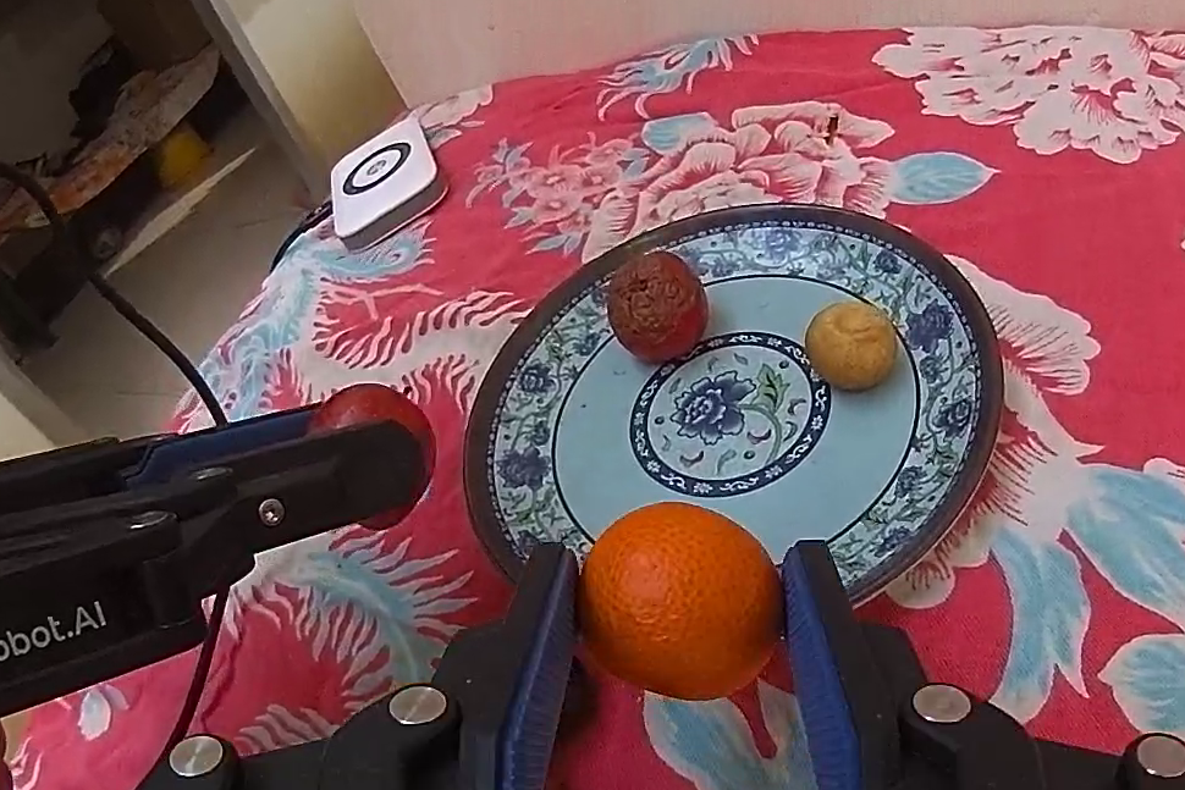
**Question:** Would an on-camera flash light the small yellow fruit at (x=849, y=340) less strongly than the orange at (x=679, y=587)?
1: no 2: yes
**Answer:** 2

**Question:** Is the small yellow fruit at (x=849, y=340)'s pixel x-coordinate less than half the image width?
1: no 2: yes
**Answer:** 1

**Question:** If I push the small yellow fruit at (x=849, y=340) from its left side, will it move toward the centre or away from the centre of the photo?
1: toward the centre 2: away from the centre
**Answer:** 2

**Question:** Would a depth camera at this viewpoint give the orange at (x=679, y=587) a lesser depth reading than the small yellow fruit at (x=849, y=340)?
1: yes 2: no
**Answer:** 1

